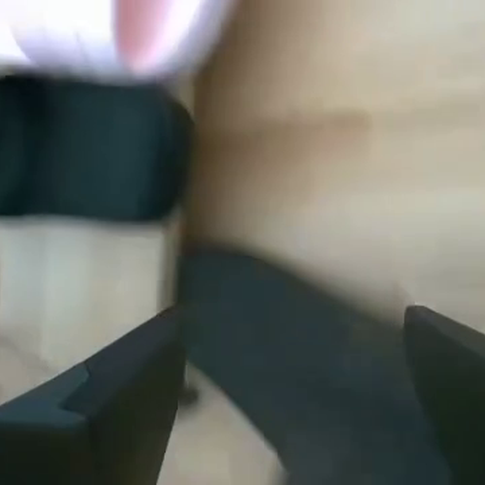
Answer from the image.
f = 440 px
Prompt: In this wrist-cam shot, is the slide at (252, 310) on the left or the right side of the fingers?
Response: From what I can see, left.

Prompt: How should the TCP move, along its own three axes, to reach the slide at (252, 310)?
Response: It's 17 millimeters left, 72 millimeters down and 134 millimeters forward.

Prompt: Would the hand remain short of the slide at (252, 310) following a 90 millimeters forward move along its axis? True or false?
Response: True

